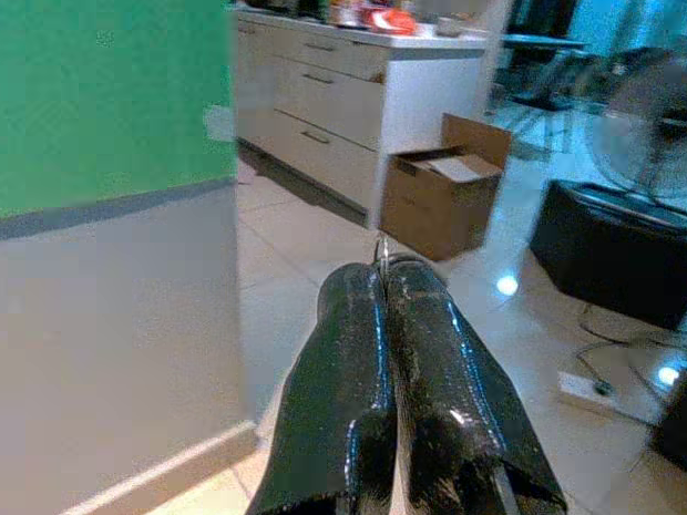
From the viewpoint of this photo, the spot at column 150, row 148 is 20.7 inches away.
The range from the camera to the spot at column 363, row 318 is 2.9 inches.
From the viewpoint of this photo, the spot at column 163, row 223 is 23.1 inches away.
